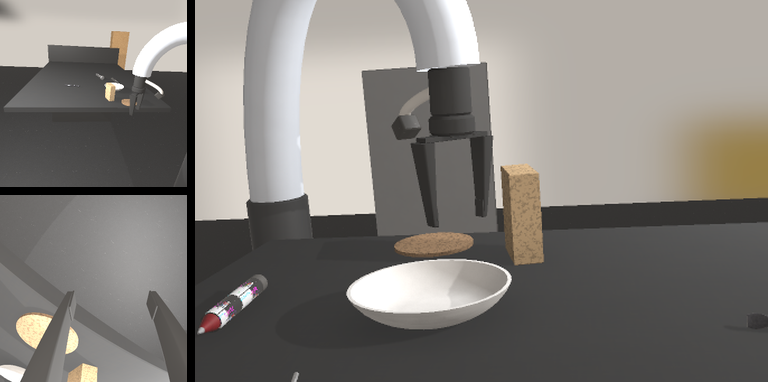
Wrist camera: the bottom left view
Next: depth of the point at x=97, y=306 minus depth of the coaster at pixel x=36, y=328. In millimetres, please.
By about 1166mm.
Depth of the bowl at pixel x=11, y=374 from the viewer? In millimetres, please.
294mm.
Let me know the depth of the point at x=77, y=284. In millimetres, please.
Depth: 1202mm.
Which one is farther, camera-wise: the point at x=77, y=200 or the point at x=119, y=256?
Probably the point at x=119, y=256.
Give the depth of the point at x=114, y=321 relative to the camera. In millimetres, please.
Maybe 1433mm.
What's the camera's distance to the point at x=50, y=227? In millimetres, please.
Roughly 938mm from the viewpoint.
